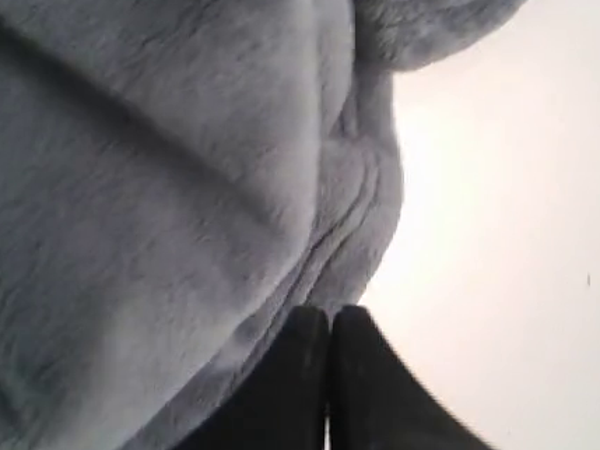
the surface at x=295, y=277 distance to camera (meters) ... 0.246
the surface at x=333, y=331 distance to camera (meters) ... 0.105
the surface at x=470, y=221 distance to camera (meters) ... 0.284
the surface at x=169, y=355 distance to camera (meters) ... 0.177
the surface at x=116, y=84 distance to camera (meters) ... 0.165
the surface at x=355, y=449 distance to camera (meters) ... 0.076
